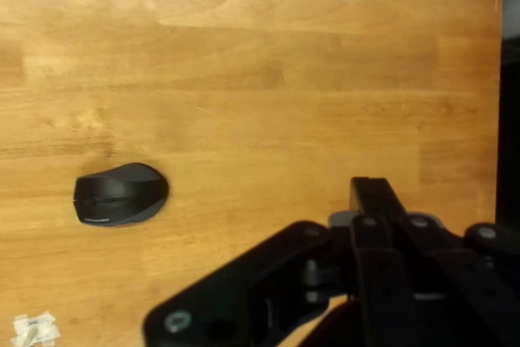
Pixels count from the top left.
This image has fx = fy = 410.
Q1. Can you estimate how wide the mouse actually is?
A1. 2.6 inches, roughly.

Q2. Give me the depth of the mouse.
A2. I'd say 17.9 inches.

